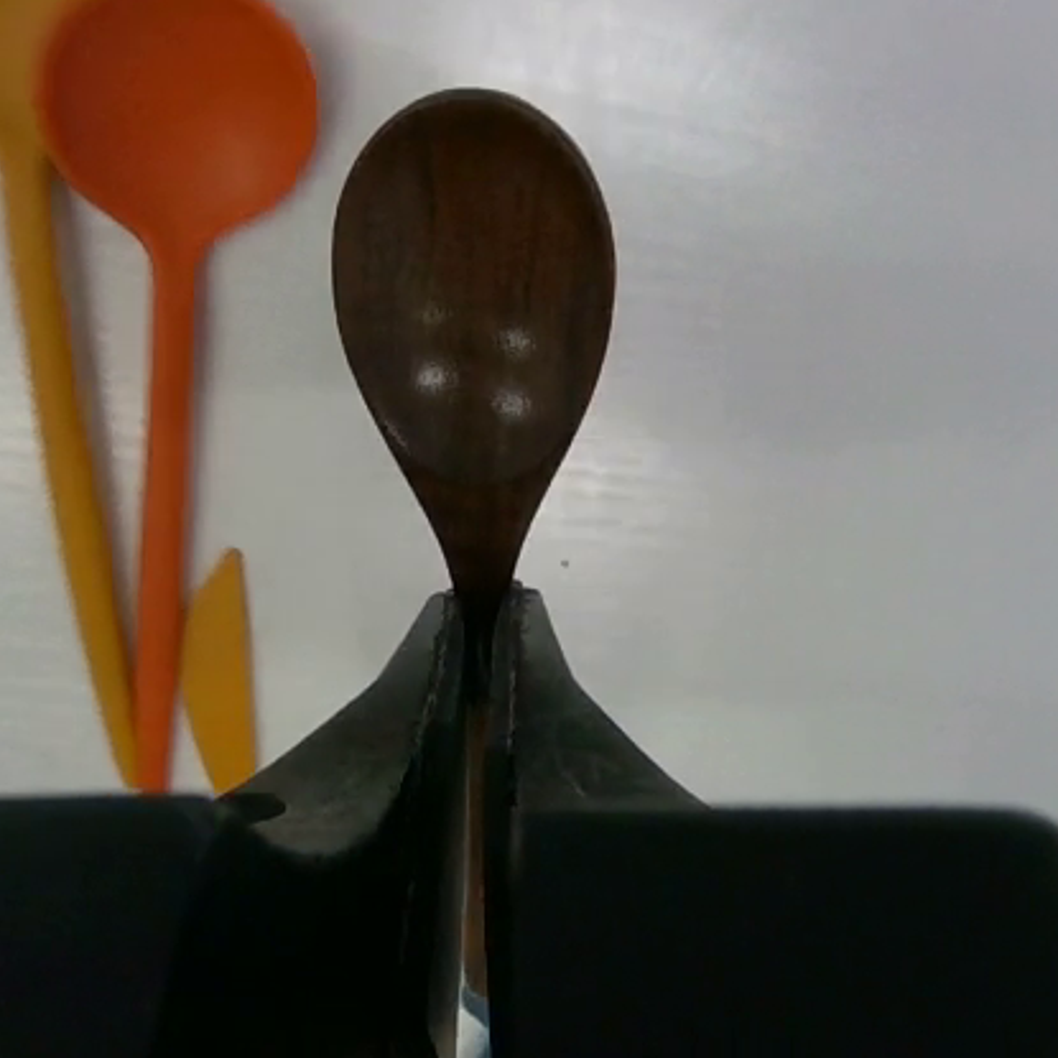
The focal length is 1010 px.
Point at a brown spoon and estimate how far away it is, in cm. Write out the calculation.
Pixel: (472, 230)
Edge pixels: (353, 368), (600, 368)
Size in the image = 600 − 353 = 247 px
Real size ≈ 3.0 cm
Distance from the camera = focal length × real size / size in the image = 1010 × 3.0 / 247 = 12.3 cm
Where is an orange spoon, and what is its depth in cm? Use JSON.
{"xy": [177, 85], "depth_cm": 16.3}
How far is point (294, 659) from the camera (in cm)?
21.9
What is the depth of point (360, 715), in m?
0.10
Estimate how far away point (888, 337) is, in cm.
20.8
